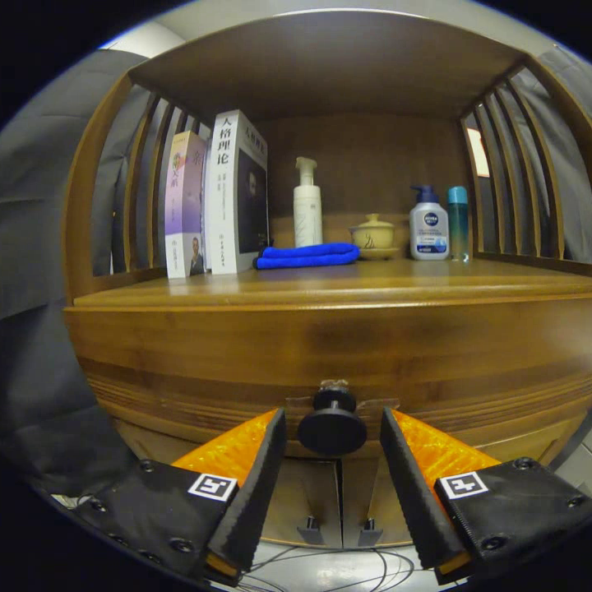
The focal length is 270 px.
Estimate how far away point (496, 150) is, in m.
0.321
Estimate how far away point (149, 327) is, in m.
0.171
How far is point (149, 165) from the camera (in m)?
0.262
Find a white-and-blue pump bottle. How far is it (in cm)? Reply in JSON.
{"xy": [428, 226], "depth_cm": 38.2}
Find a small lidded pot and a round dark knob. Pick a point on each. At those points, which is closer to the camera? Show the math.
Small lidded pot: pixel (372, 236), depth ≈ 39.3 cm
Round dark knob: pixel (331, 426), depth ≈ 13.1 cm
Comparison: 13.1 < 39.3
Closer to the camera: round dark knob
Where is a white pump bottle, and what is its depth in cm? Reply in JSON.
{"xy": [307, 205], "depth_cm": 37.7}
